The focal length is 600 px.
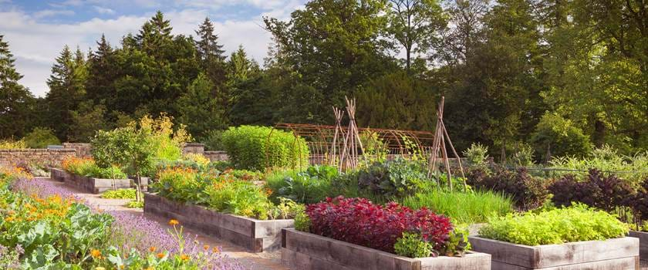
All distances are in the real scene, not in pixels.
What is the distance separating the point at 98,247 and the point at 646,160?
39.7ft

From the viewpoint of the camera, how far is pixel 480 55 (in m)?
25.2

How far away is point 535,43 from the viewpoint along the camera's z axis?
87.7 ft

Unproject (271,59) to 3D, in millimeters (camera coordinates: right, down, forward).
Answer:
(-3012, -4395, 34469)

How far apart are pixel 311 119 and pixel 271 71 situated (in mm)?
5327

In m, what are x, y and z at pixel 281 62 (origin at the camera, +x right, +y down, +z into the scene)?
(-2.15, -3.69, 30.47)

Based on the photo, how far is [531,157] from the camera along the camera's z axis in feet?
57.2

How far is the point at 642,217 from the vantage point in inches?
271

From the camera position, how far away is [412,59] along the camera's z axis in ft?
96.0

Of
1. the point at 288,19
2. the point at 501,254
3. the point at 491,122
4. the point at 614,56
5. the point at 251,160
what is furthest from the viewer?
the point at 288,19

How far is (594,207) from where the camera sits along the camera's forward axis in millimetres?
6742

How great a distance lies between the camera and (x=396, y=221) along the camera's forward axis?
4809 millimetres

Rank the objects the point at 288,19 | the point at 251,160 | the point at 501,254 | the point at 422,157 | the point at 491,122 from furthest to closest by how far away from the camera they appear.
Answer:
the point at 288,19, the point at 491,122, the point at 251,160, the point at 422,157, the point at 501,254

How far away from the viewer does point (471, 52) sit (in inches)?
1011

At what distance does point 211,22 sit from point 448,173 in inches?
1351

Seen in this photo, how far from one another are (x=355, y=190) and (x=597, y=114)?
1505cm

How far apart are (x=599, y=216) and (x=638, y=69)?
16.6 m

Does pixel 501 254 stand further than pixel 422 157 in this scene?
No

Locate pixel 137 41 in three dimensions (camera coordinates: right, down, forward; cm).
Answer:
(-1164, -586, 3725)

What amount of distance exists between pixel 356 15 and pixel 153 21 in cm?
1523

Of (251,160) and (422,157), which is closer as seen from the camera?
(422,157)

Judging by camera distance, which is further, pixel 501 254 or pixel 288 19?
pixel 288 19

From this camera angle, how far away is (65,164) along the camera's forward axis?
17094 mm
